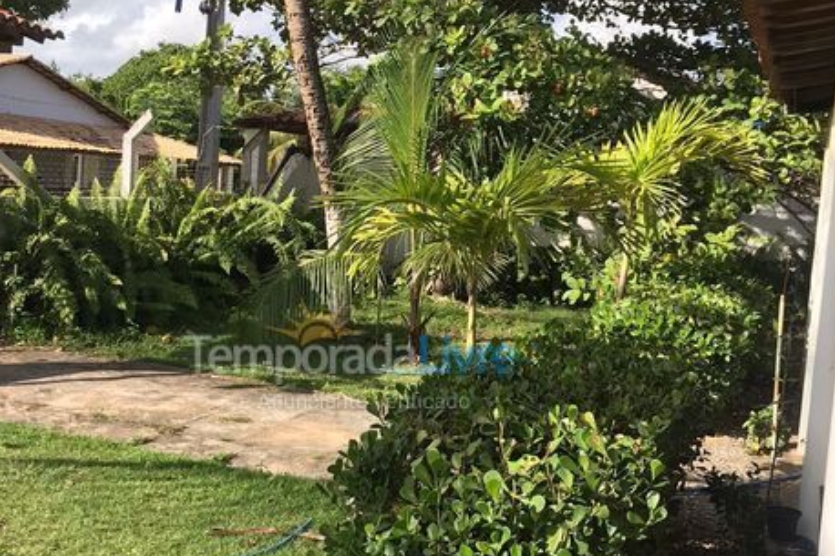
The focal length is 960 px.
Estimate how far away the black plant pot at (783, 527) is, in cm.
428.9
